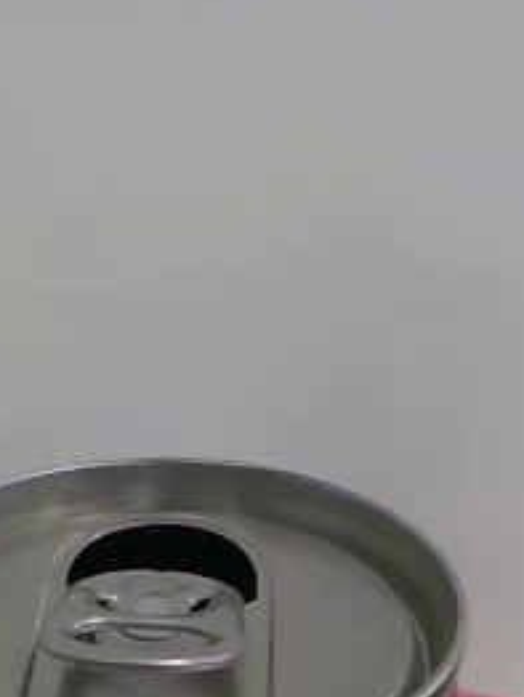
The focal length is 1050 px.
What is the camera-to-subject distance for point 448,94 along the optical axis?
17.83 inches

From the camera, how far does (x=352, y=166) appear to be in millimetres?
433

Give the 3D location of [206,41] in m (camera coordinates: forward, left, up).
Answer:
(0.393, 0.021, 0.109)

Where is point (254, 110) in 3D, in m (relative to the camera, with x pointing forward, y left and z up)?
(0.408, 0.004, 0.087)

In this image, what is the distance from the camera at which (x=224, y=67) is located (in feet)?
1.309

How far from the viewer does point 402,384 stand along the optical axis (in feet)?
1.523

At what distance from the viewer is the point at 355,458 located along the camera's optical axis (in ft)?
1.498

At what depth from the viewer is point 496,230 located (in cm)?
47.7

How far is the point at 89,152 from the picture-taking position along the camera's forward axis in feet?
1.235

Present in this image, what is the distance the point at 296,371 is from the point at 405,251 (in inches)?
2.76

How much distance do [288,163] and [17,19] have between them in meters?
0.116

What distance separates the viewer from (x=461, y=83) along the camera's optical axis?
455 mm

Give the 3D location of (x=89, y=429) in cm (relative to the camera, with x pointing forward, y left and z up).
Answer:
(39.0, 6.5, -3.1)

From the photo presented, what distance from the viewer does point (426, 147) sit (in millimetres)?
451

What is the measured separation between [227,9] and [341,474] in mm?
191
